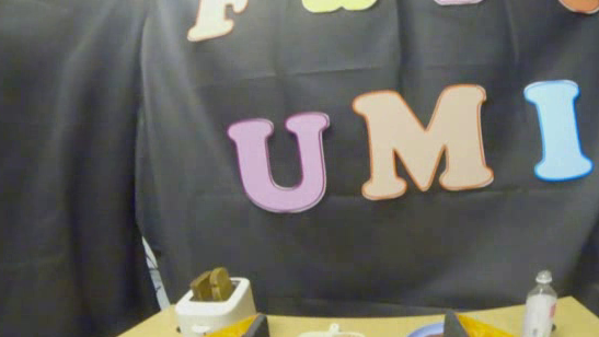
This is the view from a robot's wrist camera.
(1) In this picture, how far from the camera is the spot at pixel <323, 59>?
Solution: 98.1 centimetres.
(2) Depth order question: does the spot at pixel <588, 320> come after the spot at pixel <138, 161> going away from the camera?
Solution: No.
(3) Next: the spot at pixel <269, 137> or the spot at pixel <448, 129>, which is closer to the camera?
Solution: The spot at pixel <448, 129>.
